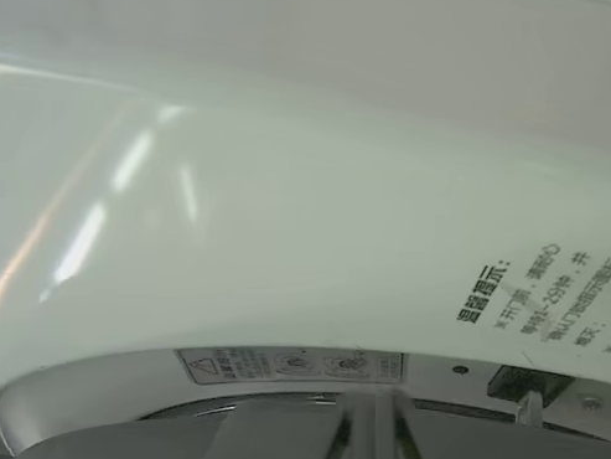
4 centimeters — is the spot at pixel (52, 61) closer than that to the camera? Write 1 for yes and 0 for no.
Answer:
0
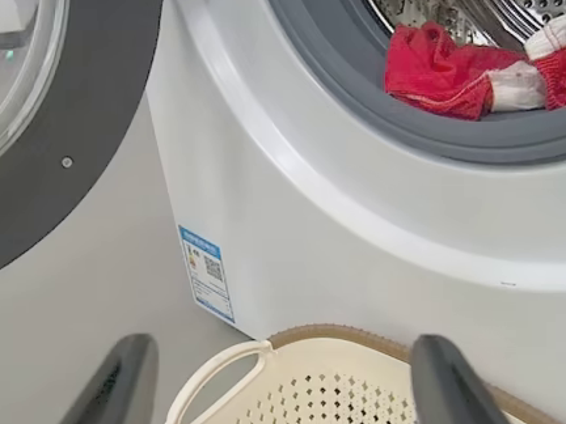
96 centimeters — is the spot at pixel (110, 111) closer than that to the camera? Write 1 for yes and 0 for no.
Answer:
1
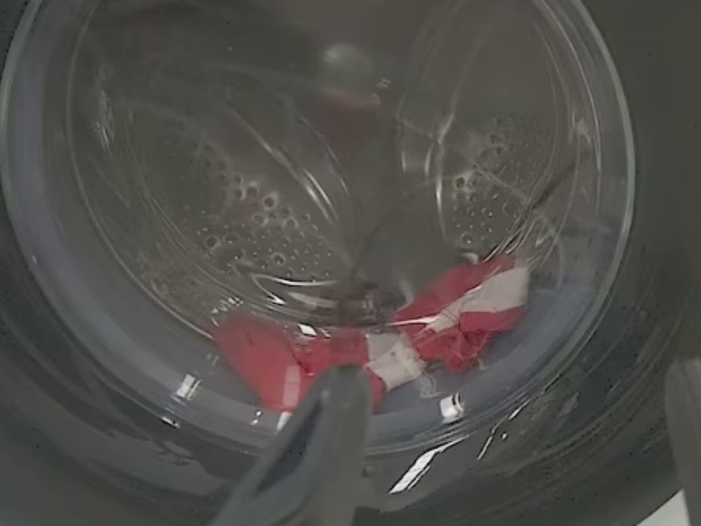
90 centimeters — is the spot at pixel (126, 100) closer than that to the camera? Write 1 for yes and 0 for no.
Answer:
1
